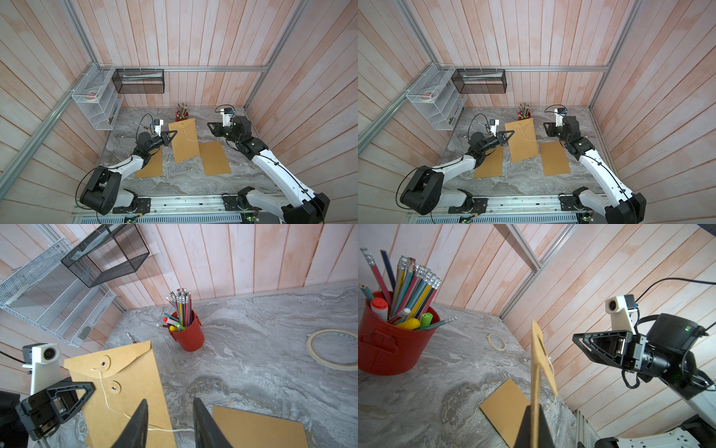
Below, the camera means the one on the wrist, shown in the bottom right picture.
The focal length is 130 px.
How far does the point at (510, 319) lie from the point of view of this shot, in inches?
33.3 inches
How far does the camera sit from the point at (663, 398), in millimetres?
597 millimetres
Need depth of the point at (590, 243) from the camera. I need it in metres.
0.661 metres
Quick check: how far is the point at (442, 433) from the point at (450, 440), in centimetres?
2.0 centimetres
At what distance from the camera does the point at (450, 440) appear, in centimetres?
23.4 centimetres
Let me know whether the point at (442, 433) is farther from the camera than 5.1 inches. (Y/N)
Y
